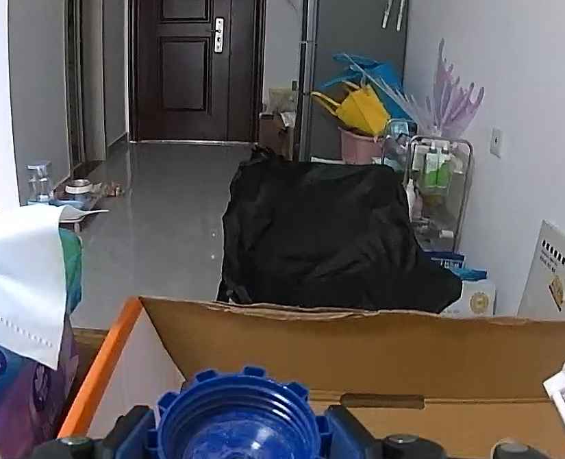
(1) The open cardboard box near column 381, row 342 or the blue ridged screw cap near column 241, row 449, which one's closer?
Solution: The blue ridged screw cap.
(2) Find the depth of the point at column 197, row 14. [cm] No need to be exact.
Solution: 414 cm.
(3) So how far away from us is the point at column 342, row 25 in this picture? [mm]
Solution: 2624 mm.
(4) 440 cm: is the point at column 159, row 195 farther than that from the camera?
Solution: No.
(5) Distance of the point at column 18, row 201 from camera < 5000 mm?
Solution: Yes.
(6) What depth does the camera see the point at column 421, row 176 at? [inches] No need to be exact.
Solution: 69 in.
